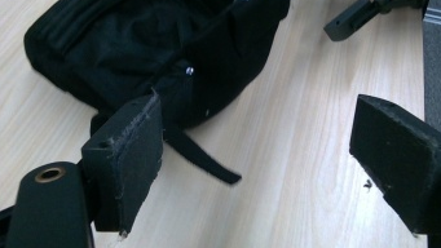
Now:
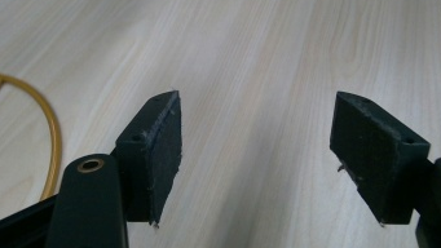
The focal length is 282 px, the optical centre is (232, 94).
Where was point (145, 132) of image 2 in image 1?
on the gripper
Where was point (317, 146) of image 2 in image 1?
out of view
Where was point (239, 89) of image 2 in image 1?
[223, 229]
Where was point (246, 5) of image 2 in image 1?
[230, 124]
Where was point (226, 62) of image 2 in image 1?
[210, 196]
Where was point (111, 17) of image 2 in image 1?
hidden
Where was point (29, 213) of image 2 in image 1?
on the gripper
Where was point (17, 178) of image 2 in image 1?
out of view
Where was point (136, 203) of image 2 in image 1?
on the gripper
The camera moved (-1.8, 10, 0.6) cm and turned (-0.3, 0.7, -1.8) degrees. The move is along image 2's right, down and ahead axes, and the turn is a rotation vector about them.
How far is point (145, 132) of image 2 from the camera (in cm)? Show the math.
In image 1: it moves with the camera, so can't triangulate
Estimated depth ≈ 7.5 cm
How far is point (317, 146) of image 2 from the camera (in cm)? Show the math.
In image 1: out of view, so can't triangulate
Estimated depth ≈ 17.7 cm
